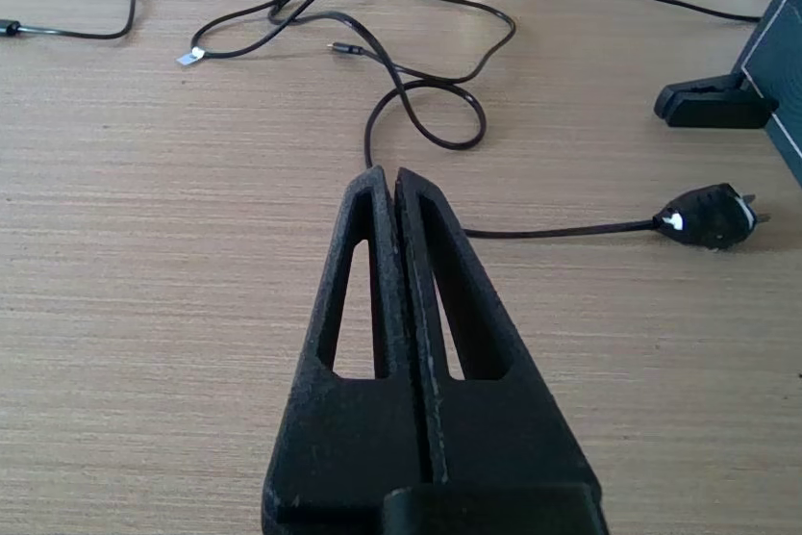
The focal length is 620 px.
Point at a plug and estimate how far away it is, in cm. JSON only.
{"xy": [710, 218], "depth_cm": 30.5}
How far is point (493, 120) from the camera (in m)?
0.375
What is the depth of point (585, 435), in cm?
24.5
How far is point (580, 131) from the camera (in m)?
0.371
